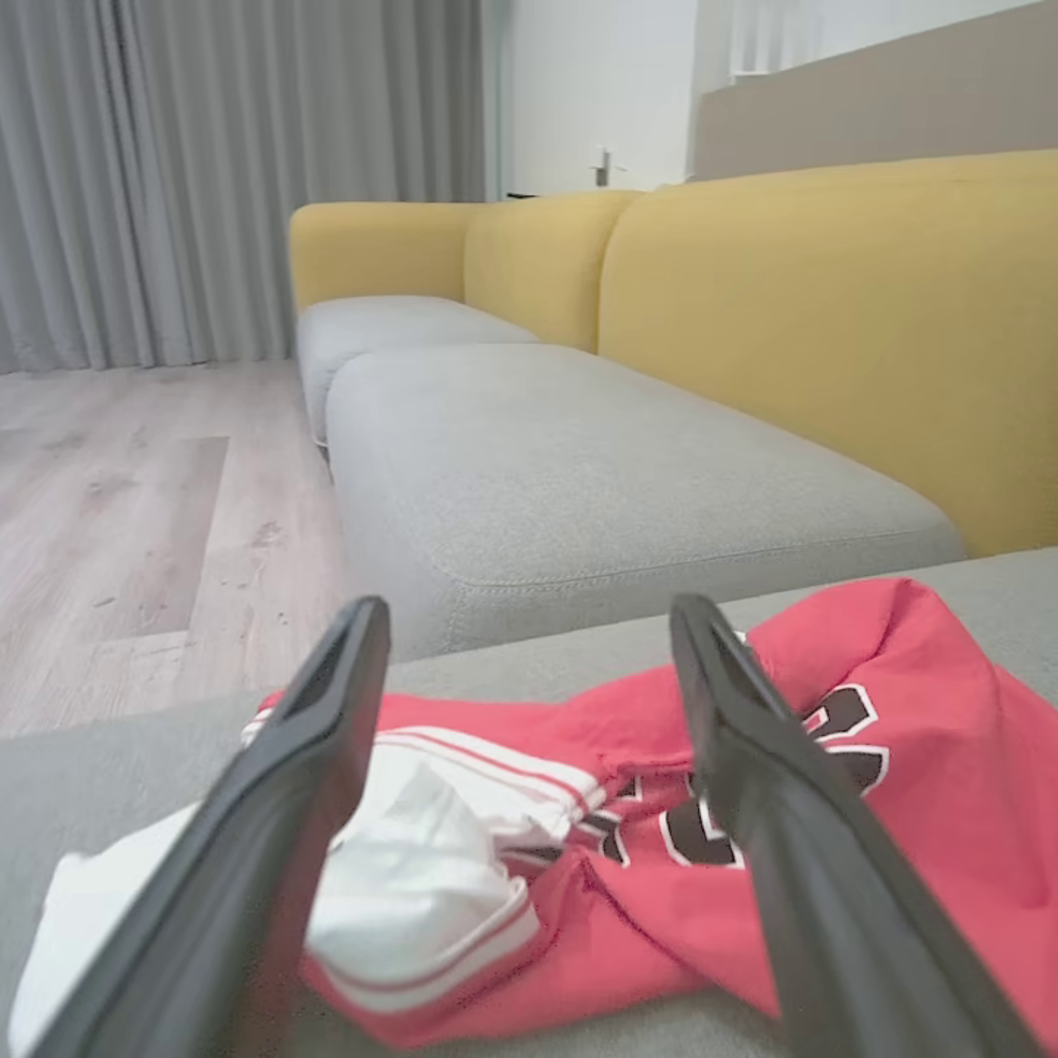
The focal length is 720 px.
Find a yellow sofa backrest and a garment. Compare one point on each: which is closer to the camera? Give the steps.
Yellow sofa backrest: at (1004, 321), depth ≈ 69.3 cm
Garment: at (475, 923), depth ≈ 18.7 cm
Depths: 18.7 < 69.3
Answer: garment
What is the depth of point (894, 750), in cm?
24.9
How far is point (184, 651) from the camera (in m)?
1.075
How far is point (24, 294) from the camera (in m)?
2.920
